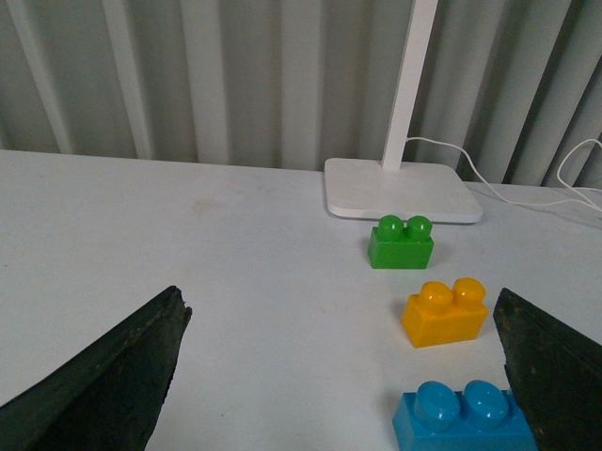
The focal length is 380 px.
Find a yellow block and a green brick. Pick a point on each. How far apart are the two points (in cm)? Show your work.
Yellow block: pixel (444, 313), depth ≈ 31.9 cm
Green brick: pixel (402, 243), depth ≈ 40.5 cm
Offset in the image plane ≈ 5.8 cm
Depth offset = 40.5 − 31.9 = 8.6 cm
Total distance = √(offset in the image plane² + depth offset²) = √(5.8² + 8.6²) = 10.4 cm
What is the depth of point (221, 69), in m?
0.58
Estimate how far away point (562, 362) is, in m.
0.08
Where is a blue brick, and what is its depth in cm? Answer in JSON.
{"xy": [466, 419], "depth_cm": 23.3}
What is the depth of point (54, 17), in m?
0.56
